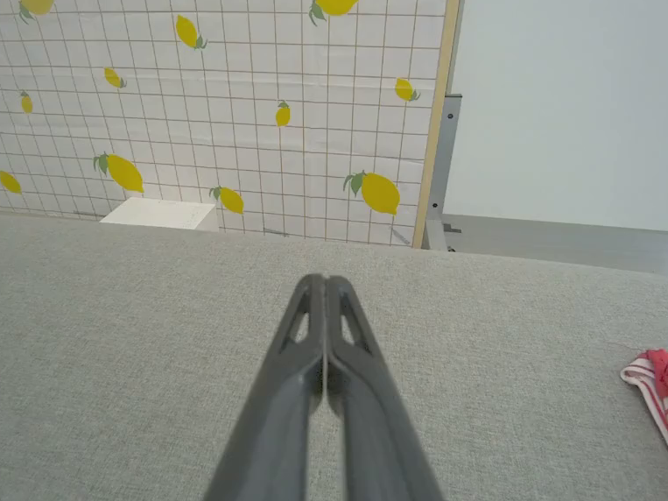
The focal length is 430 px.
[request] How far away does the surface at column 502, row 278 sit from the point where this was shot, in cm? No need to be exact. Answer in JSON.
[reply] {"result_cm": 40}
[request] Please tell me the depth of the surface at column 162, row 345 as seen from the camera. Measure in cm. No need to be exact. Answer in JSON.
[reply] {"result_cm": 30}
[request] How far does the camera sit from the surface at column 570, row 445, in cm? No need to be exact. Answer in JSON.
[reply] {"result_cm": 25}
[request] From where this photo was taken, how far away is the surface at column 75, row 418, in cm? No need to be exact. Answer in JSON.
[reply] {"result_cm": 24}
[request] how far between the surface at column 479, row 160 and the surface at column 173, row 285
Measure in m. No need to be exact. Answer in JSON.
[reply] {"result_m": 0.86}
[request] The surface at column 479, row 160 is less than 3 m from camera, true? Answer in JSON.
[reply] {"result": true}
